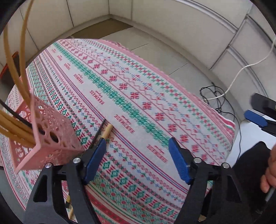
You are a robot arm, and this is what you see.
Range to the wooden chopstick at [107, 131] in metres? approx. 0.163 meters
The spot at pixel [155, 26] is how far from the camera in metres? approx. 0.565 meters
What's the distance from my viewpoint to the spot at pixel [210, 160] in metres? approx. 0.154 meters
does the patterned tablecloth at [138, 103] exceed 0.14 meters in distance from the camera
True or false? true
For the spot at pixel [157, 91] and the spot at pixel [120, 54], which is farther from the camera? the spot at pixel [120, 54]
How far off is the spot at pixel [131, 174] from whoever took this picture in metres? approx. 0.145 meters
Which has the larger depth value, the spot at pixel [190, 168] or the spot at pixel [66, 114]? the spot at pixel [66, 114]
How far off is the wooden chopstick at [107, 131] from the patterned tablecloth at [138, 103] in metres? approx. 0.072 meters
